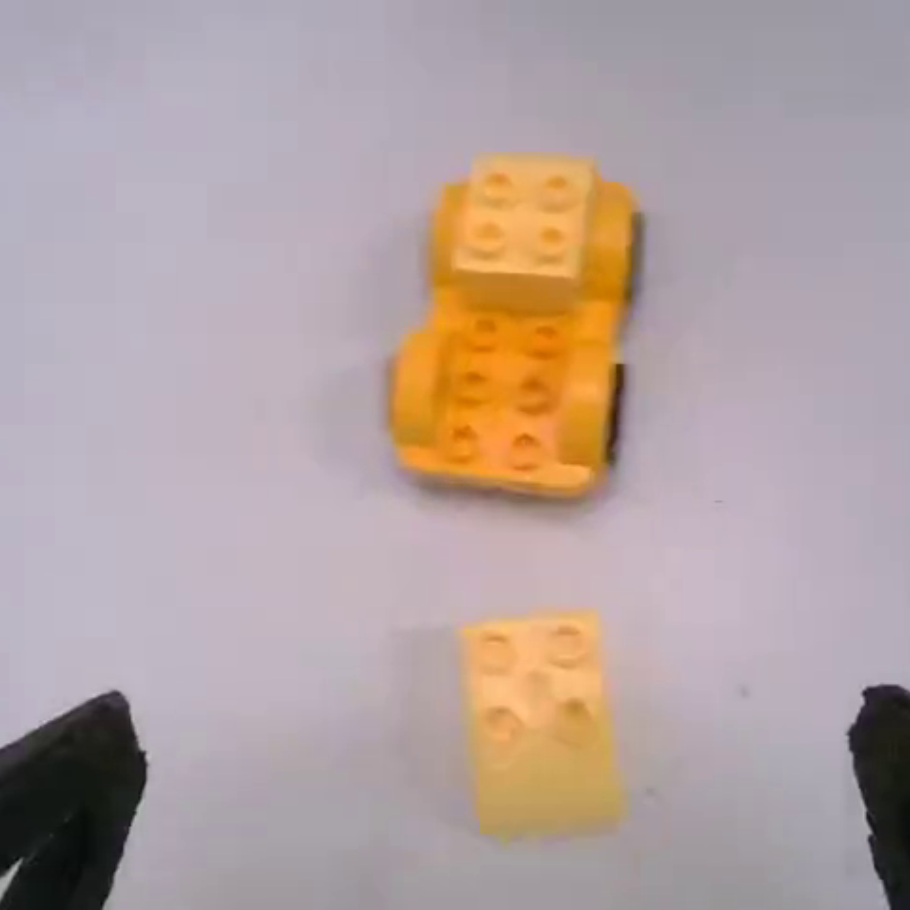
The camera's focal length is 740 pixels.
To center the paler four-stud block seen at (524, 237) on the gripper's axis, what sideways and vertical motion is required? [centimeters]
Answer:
The gripper should go 0.7 centimeters right and 4.1 centimeters up.
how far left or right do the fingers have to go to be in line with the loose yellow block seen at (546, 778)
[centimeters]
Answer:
Just about 1.1 centimeters right.
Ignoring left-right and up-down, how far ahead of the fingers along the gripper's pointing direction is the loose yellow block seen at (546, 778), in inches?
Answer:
1.7 inches from the fingertips.
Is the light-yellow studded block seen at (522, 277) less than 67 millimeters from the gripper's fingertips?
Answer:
no
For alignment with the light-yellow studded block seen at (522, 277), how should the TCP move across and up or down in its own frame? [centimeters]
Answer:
You'd move 0.6 centimeters right and 3.3 centimeters up.
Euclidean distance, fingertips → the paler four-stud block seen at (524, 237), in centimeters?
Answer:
12.9 centimeters in a straight line.
